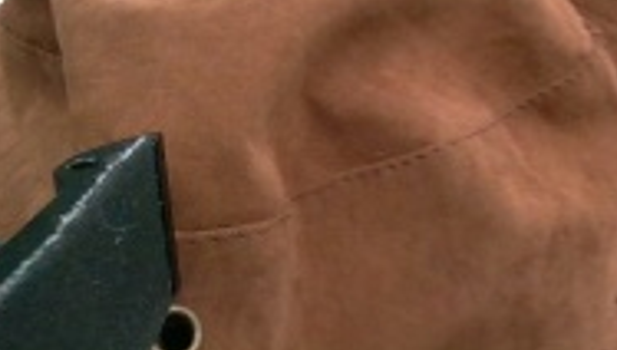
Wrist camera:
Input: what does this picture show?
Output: it's a close-up of soft brown material with a stitched seam, with a dark gripper jaw and a small metal-rimmed hole near the left side.
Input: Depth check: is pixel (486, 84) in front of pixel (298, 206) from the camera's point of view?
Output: no
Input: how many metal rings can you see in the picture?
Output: there's just one metal ring.
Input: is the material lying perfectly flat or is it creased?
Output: it's creased, with some soft folds and bumps.
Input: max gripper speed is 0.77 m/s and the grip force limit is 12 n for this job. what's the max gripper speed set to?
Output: 0.77 m/s
